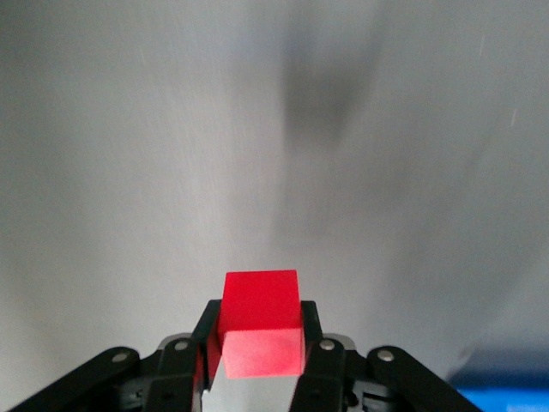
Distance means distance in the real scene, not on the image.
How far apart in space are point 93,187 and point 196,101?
10.4 centimetres

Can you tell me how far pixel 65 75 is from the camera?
19.9 cm

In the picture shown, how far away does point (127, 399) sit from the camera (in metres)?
0.105

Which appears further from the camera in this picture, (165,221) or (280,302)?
(165,221)

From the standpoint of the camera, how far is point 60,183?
0.788ft

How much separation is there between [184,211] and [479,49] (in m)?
0.222

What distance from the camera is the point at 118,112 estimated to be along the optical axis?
0.212 meters

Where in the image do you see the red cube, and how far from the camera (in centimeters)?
[260, 321], 13.3 centimeters

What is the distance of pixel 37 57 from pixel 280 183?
167 millimetres

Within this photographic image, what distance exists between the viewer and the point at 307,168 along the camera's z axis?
0.236m

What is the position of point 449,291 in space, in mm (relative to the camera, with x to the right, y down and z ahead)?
(160, 78, 306)

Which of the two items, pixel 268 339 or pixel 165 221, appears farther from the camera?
pixel 165 221

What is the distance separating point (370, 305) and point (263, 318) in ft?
0.691

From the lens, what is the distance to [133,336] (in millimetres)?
340

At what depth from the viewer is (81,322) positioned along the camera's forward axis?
1.073 feet

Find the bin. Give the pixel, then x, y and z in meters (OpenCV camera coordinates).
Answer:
(506, 396), at (0.264, 0.218, 0.378)

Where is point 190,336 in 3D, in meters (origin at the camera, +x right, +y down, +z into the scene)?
(-0.033, 0.049, 0.126)

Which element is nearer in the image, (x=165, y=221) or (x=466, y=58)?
(x=466, y=58)

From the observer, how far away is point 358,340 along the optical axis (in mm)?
347
